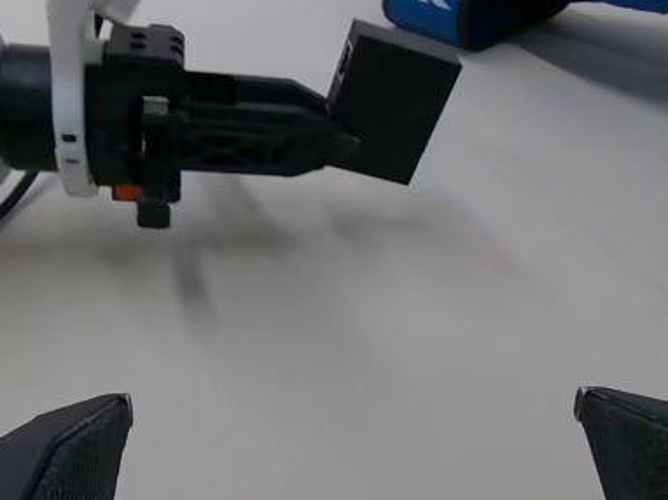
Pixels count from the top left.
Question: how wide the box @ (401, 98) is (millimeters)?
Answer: 47mm

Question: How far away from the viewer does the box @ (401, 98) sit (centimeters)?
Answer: 28.3cm

